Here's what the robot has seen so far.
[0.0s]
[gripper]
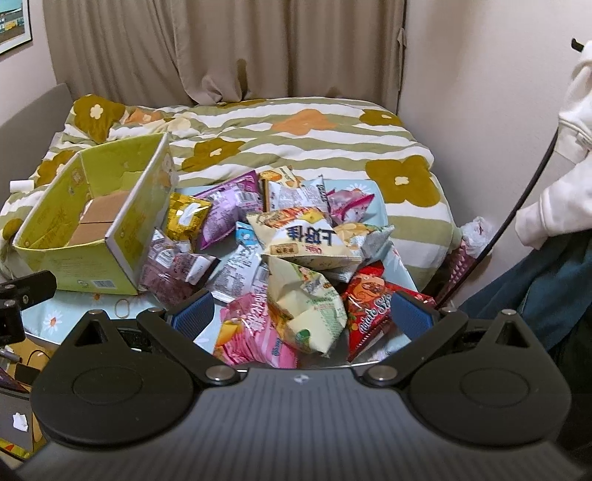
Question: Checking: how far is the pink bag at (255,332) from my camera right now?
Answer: 27 centimeters

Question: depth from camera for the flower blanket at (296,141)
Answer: 103 centimeters

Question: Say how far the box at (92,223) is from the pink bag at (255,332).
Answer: 46 centimeters

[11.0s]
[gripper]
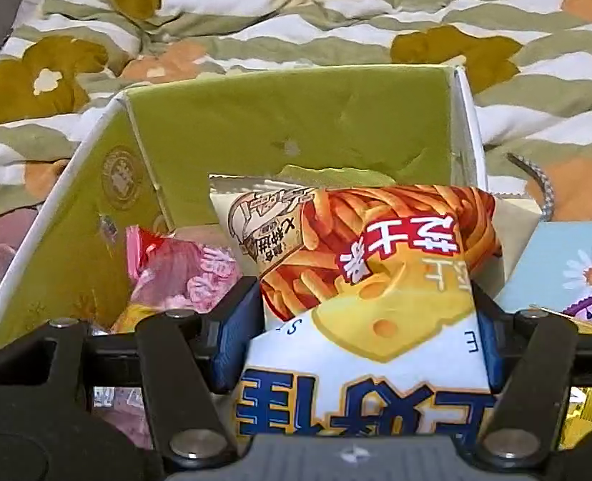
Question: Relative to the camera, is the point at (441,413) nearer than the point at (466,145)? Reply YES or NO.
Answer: YES

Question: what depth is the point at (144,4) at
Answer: 102 centimeters

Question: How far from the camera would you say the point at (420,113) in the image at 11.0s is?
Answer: 33 centimeters

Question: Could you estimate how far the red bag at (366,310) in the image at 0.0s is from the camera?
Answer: 28 centimeters

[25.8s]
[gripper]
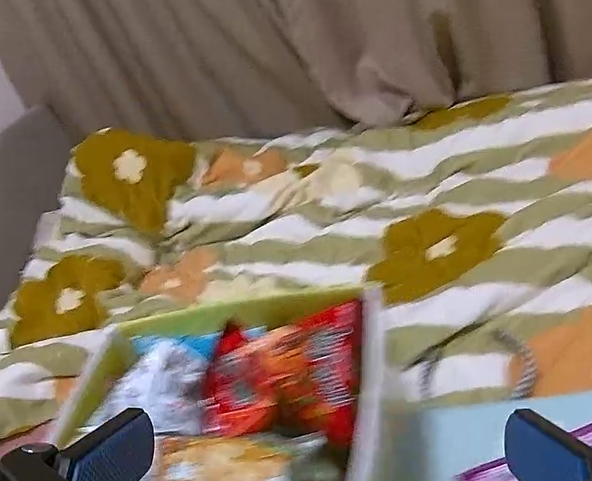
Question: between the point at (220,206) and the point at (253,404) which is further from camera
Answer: The point at (220,206)

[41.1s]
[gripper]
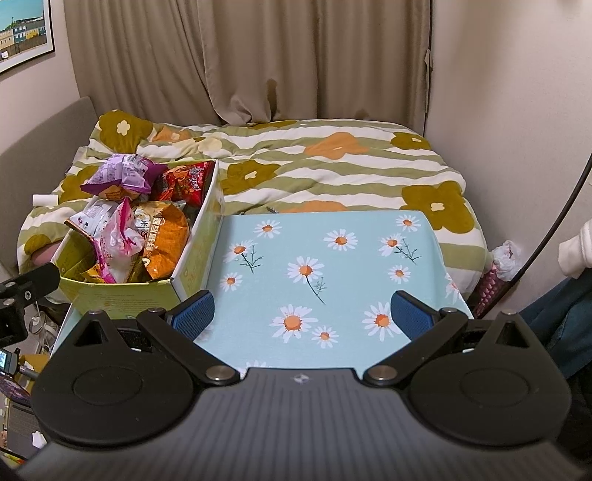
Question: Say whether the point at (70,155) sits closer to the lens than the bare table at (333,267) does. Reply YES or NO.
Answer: NO

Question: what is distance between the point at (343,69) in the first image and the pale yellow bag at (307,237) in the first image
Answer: 139 centimeters

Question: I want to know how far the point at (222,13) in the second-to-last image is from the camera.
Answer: 135 centimeters

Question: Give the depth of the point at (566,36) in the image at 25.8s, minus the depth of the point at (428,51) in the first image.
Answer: 21 centimeters

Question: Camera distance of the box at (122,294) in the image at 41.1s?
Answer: 30 centimeters

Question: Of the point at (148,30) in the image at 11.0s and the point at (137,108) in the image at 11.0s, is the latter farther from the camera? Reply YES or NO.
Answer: NO

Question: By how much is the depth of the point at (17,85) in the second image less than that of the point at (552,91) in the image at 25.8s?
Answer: 21 centimeters

